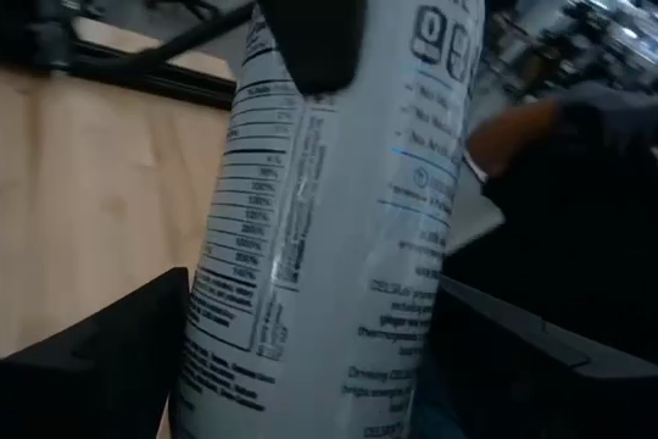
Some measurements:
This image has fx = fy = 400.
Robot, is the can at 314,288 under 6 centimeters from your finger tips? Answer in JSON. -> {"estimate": true}
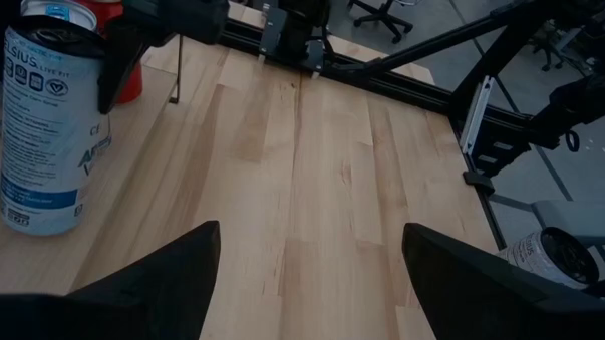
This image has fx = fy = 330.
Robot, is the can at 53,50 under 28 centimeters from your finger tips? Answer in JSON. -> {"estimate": true}
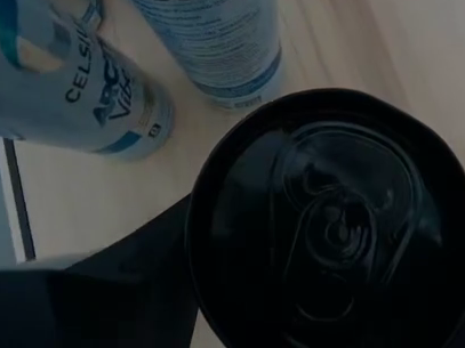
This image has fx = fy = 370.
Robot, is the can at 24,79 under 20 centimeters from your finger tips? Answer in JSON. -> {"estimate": true}
